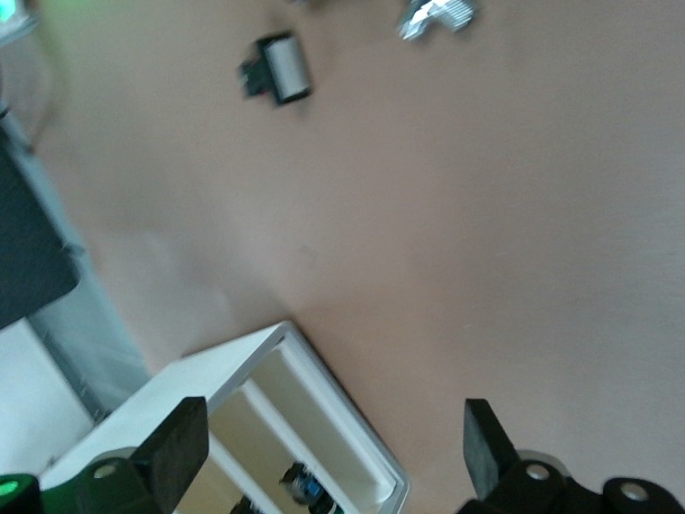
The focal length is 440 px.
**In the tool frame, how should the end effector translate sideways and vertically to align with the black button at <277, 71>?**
left by 2.2 inches; up by 7.4 inches

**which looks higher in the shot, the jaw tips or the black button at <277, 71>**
the black button at <277, 71>

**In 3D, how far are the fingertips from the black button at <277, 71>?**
10.4 inches

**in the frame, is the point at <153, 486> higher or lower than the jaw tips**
lower

